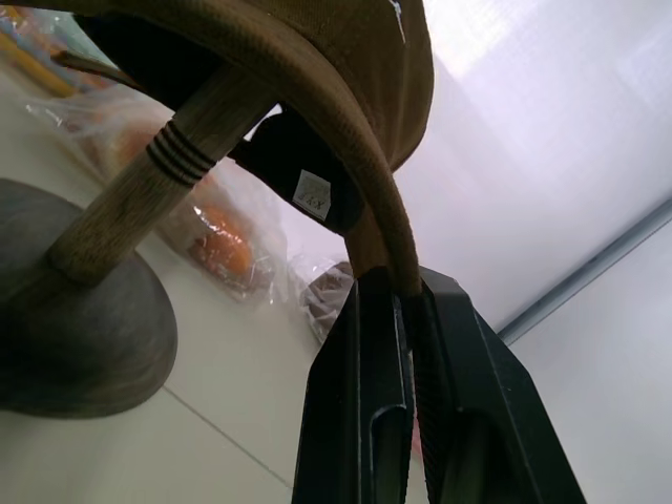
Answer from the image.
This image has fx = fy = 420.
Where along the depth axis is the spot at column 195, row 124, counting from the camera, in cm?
14.1 centimeters.
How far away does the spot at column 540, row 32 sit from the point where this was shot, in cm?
62.5 centimeters.
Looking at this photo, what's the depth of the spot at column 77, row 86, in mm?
357 millimeters.
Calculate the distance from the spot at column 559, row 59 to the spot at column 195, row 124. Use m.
0.694 meters.
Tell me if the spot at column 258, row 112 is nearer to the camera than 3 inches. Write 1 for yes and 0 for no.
0
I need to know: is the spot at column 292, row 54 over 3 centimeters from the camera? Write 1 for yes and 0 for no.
1
